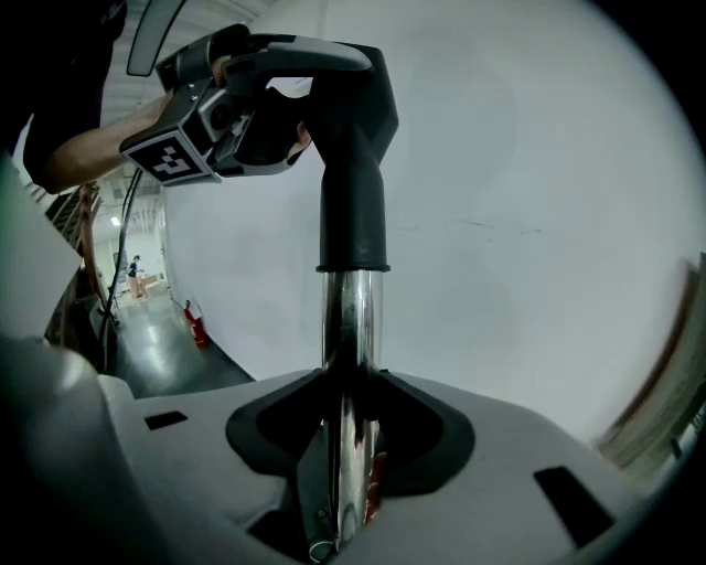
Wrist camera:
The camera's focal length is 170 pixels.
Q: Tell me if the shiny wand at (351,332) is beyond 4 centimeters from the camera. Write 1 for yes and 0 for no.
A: 1
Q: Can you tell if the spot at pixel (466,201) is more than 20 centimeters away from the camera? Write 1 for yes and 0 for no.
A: 1
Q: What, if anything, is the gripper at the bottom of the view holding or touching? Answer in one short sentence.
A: It is holding a shiny metal tube between its black pads.
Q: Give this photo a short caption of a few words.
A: Shiny metal tube with black fitting
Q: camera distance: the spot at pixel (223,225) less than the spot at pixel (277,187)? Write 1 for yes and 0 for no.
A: 0
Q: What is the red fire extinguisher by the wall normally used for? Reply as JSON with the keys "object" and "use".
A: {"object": "fire extinguisher", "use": "putting out small fires"}
